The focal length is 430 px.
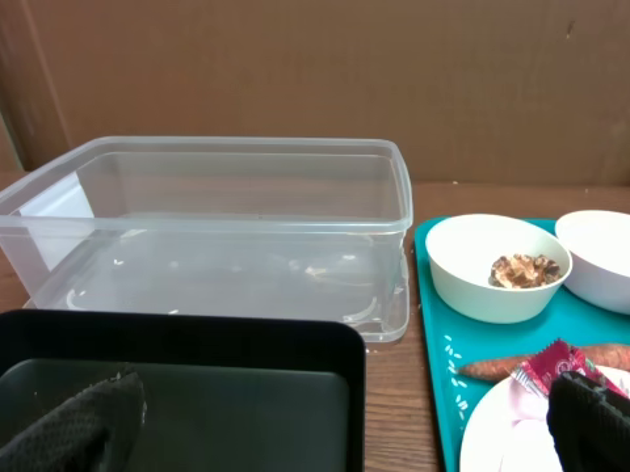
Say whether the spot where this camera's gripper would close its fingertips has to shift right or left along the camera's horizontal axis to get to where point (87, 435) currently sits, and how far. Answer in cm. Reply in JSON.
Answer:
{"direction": "left", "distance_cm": 4.8}

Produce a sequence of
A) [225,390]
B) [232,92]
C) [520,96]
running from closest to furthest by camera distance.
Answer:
[225,390] → [520,96] → [232,92]

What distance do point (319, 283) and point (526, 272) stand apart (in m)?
0.185

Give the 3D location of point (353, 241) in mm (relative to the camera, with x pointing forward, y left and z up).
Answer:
(291, -27, -4)

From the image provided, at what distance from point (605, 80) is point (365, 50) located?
0.312 m

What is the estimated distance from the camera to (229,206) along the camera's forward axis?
0.496 meters

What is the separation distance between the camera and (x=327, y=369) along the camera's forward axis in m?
0.311

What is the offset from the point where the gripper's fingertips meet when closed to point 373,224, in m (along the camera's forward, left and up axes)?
(0.191, -0.033, 0.042)

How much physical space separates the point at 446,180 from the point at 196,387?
1.484 feet

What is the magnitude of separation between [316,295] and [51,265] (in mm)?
207

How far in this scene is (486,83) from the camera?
0.538 metres

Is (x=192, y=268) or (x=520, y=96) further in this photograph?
(x=520, y=96)

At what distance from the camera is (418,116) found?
57.3 cm

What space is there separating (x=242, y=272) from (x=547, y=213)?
399 millimetres

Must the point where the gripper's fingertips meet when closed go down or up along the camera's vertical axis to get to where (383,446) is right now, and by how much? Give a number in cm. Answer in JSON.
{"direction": "down", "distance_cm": 9.7}

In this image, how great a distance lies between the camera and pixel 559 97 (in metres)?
0.533

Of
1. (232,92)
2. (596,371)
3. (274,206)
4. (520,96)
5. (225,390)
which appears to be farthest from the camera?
(232,92)

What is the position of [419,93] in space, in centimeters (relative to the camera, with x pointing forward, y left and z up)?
(55.8, -14.0, 19.0)

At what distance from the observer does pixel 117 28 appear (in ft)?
1.913

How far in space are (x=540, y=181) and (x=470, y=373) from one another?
16.11 inches

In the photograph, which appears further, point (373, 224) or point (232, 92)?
point (232, 92)

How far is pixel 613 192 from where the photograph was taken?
559 millimetres

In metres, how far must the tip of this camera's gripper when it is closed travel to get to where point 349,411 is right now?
0.203

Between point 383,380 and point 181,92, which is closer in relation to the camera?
point 383,380

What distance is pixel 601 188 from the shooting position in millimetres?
573

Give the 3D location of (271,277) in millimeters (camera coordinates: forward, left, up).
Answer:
(326, 32, -31)

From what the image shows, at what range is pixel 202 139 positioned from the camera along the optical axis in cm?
45.5
